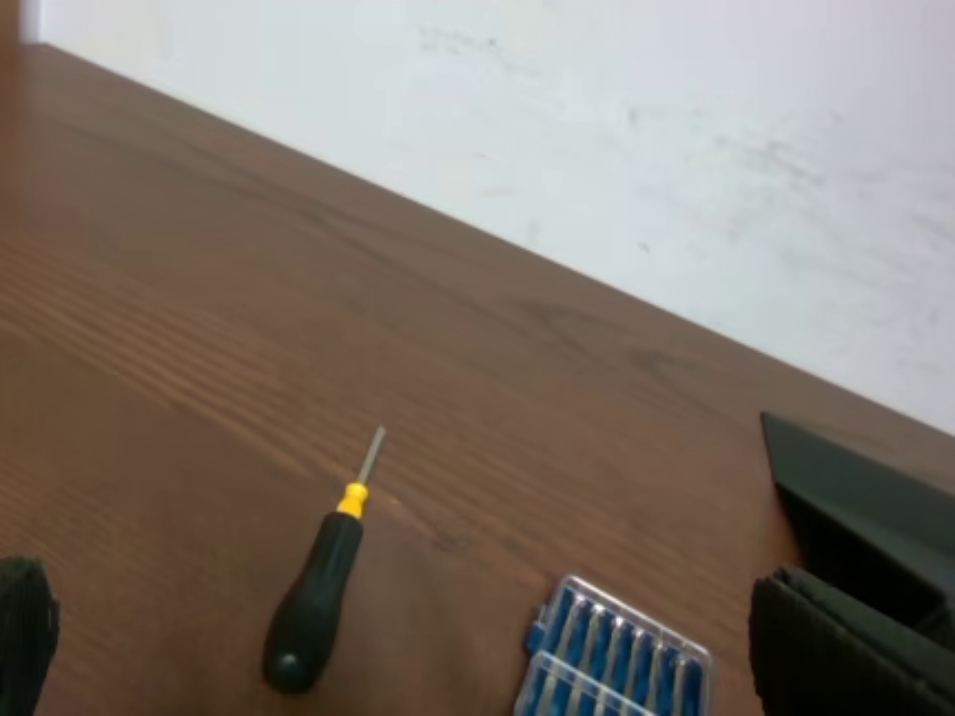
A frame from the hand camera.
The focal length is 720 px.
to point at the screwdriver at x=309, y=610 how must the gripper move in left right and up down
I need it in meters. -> left: 0.035 metres and down: 0.126 metres
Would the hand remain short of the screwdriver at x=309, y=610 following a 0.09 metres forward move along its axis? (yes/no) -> yes
